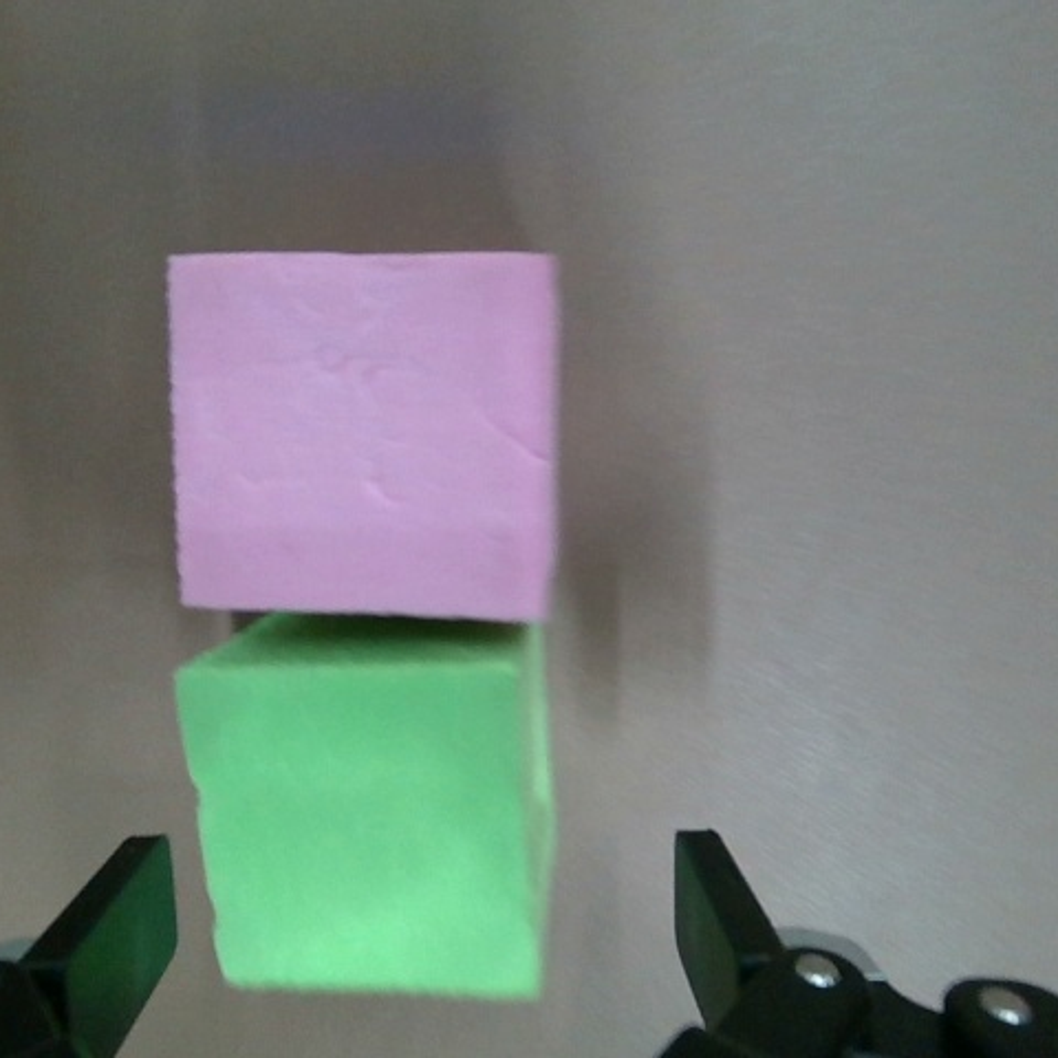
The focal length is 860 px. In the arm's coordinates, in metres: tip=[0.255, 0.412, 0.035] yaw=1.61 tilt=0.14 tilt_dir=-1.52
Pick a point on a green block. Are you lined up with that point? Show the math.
Green block: at (371, 750)
Spot straight below the gripper: (424, 843)
Error right in the image ≈ -0.004 m
Error up in the image ≈ 0.027 m
Image right, in the arm's axes = (cos(yaw), sin(yaw)) = (cos(1.61), sin(1.61)) = (-0.039, 0.999)
Image up, in the arm's axes = (-sin(yaw), cos(yaw)) = (-0.999, -0.039)
Move = error right · image right + error up · image up = -0.004 · (-0.039, 0.999) + 0.027 · (-0.999, -0.039) = (-0.027, -0.005) m
Goal = tip + move = (0.255, 0.412) + (-0.027, -0.005) = (0.228, 0.407) m
Distance to move = √((-0.027)² + (-0.005)²) = 0.027 m
Lined up (within 0.02 m)? 0.027 ≥ 0.02, so no
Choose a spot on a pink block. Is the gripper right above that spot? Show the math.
Pink block: at (366, 397)
Spot straight below the gripper: (424, 843)
Error right in the image ≈ -0.005 m
Error up in the image ≈ 0.083 m
Image right, in the arm's axes = (cos(yaw), sin(yaw)) = (cos(1.61), sin(1.61)) = (-0.039, 0.999)
Image up, in the arm's axes = (-sin(yaw), cos(yaw)) = (-0.999, -0.039)
Move = error right · image right + error up · image up = -0.005 · (-0.039, 0.999) + 0.083 · (-0.999, -0.039) = (-0.083, -0.008) m
Goal = tip + move = (0.255, 0.412) + (-0.083, -0.008) = (0.172, 0.404) m
Distance to move = √((-0.083)² + (-0.008)²) = 0.083 m
Lined up (within 0.02 m)? 0.083 ≥ 0.02, so no
